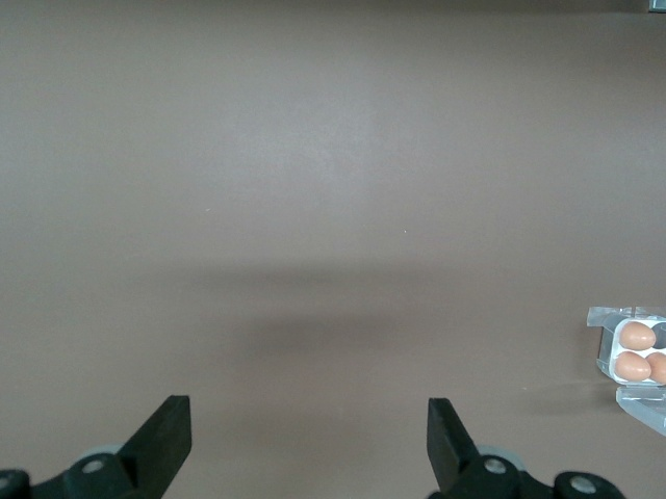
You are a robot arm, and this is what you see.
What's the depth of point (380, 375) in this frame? Looking through the camera, point (380, 375) is about 0.596 metres away.
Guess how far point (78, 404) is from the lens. The estimated depth of point (78, 404) from the camera is 0.578 metres.
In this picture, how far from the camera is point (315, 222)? The depth at point (315, 222) is 0.562 metres.
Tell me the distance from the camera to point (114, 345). From the lens, point (114, 345) is about 0.570 metres away.
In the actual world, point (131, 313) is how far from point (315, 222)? The distance from point (131, 313) to point (315, 222) is 0.289 metres.
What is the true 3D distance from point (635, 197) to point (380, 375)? Taking depth into account, point (635, 197) and point (380, 375) are 0.454 metres apart.
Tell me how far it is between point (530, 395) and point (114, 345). The vector from point (530, 395) to point (114, 345) has a length of 0.620 metres.
